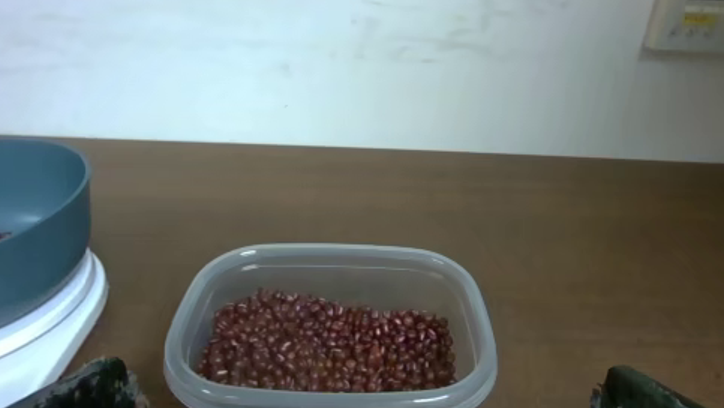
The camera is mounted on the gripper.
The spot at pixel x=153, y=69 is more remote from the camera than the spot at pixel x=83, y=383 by 499 mm.
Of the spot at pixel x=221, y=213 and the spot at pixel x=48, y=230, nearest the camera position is the spot at pixel x=48, y=230.
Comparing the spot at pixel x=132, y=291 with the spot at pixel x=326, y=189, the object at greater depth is the spot at pixel x=326, y=189.
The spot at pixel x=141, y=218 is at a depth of 462 mm.
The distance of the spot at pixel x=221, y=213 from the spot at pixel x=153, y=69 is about 227 mm.
